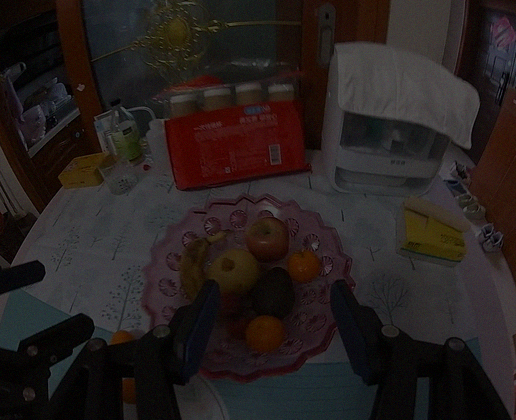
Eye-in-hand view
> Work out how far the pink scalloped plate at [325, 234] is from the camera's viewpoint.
33.2 centimetres
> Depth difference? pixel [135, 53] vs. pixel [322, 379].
24.5 centimetres
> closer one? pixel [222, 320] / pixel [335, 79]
pixel [222, 320]
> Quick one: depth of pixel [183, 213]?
46.4 centimetres
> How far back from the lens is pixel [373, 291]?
32.3 centimetres
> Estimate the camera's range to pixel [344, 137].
38.5 centimetres
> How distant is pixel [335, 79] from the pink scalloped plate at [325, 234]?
24.8 centimetres
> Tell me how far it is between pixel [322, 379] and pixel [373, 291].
15.6 centimetres
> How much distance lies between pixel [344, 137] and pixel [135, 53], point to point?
58.3 centimetres
